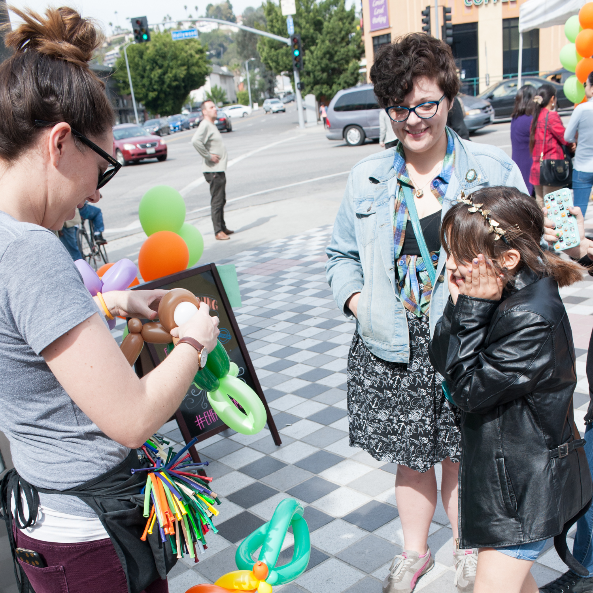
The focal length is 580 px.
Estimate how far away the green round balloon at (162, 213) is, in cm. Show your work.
Edges: (162, 185), (162, 230)
Physical span ≈ 25.0 cm
Span in the image = 230 - 185 = 45 px
Depth = focal length * physical span / span in the image = 580 * 25.0 / 45 = 322.2 cm
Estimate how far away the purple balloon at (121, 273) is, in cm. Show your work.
Edges: (102, 293), (133, 262)
Physical span ≈ 19.6 cm
Span in the image = sqrt((133 - 102)^2 + (293 - 262)^2) = 44 px
Depth = focal length * physical span / span in the image = 580 * 19.6 / 44 = 258.4 cm
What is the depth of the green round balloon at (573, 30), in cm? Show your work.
Edges: (573, 15), (573, 43)
Physical span ≈ 29.5 cm
Span in the image = 43 - 15 = 28 px
Depth = focal length * physical span / span in the image = 580 * 29.5 / 28 = 611.1 cm
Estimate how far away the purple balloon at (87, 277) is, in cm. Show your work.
Edges: (78, 259), (98, 292)
Physical span ≈ 16.2 cm
Span in the image = sqrt((98 - 78)^2 + (292 - 259)^2) = 39 px
Depth = focal length * physical span / span in the image = 580 * 16.2 / 39 = 240.9 cm
